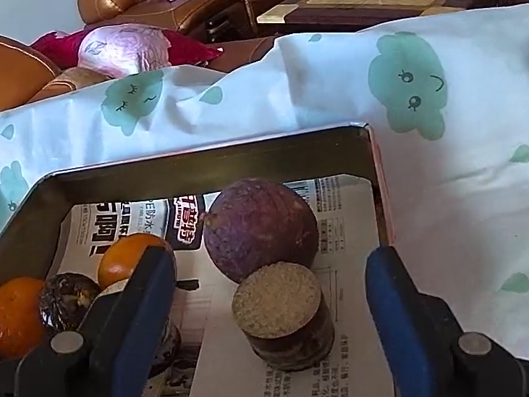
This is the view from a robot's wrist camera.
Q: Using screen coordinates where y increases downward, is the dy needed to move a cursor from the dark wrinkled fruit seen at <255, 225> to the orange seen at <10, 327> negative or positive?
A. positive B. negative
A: A. positive
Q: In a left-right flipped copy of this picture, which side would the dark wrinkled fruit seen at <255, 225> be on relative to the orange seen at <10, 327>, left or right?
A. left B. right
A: A. left
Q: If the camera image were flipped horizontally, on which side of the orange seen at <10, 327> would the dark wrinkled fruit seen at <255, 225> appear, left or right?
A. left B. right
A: A. left
